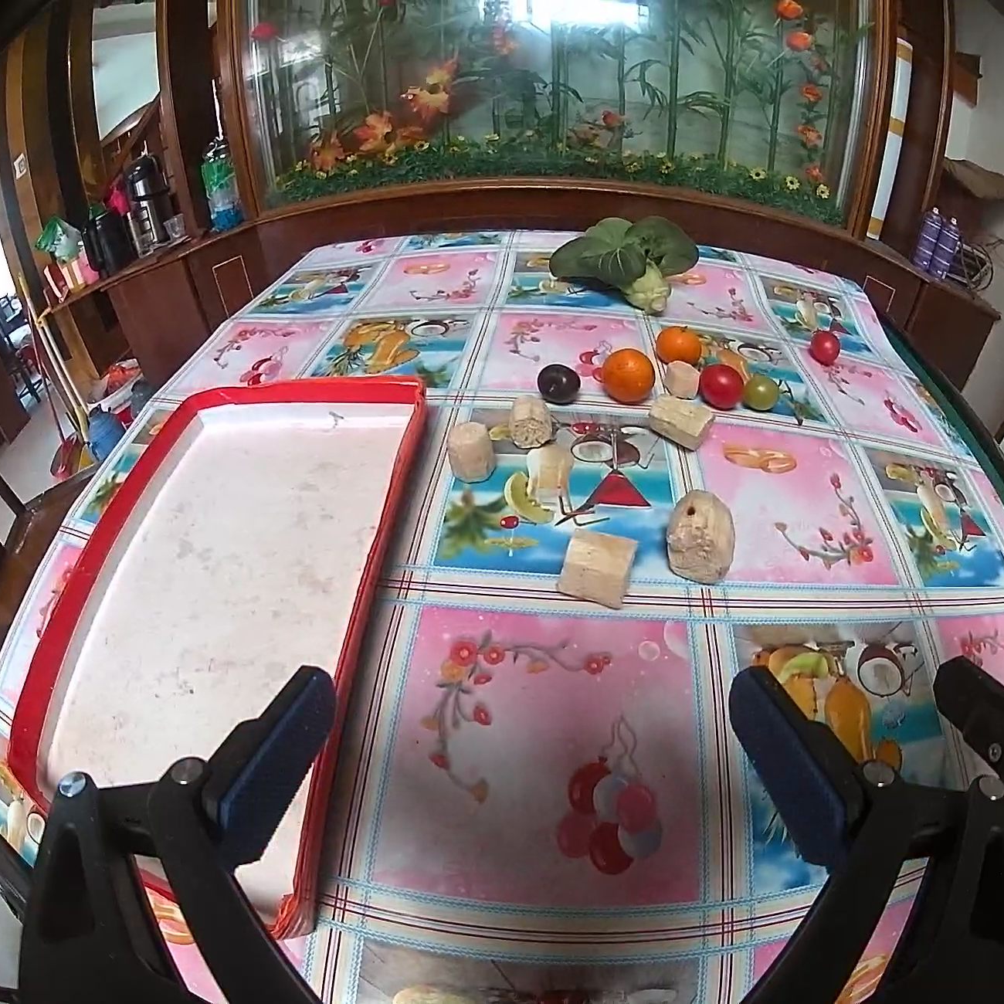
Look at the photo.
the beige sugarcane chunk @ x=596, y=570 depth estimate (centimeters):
20
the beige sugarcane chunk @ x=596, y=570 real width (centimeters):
3
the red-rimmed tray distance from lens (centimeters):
22
